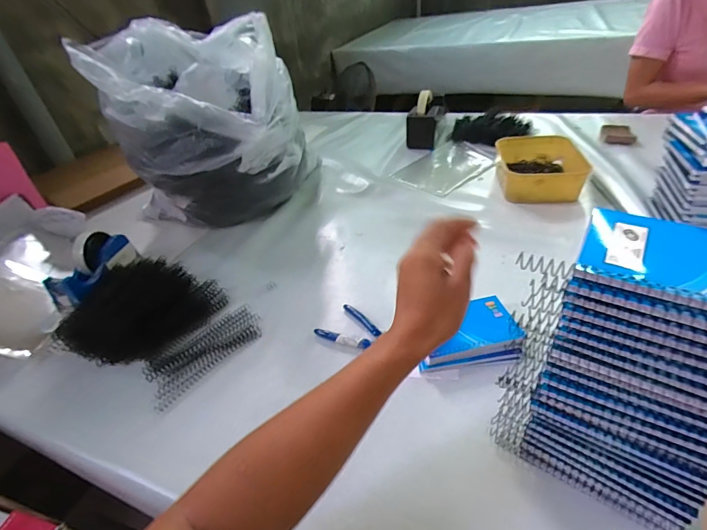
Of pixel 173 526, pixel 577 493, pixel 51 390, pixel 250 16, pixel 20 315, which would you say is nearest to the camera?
pixel 173 526

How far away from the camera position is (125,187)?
101.7cm

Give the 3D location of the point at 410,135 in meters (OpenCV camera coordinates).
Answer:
(0.157, -0.356, 1.040)

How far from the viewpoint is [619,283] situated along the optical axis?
23.3 cm

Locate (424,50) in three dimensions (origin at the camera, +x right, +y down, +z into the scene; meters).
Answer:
(0.390, -1.189, 2.102)

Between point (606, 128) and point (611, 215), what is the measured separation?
89.9 cm

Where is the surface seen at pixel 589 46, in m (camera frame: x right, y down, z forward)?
(1.286, -1.190, 2.086)

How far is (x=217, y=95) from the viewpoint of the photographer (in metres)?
0.72

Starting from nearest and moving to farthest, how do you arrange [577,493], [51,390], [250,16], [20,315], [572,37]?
1. [577,493]
2. [51,390]
3. [250,16]
4. [20,315]
5. [572,37]

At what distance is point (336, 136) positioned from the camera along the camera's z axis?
1148mm

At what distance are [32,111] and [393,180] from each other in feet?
3.15

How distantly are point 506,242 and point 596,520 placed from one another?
461mm

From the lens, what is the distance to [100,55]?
23.72 inches

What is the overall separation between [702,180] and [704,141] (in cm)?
5.7

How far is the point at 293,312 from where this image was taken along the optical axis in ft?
1.93

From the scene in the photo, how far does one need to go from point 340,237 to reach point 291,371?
320mm

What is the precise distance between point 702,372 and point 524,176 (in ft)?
1.89

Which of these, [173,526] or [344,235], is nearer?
[173,526]

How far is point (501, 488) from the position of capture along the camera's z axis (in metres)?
0.37

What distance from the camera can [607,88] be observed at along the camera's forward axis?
2230mm

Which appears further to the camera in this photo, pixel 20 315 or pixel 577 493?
pixel 20 315

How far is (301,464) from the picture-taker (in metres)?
0.28

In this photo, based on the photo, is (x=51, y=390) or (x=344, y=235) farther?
(x=344, y=235)
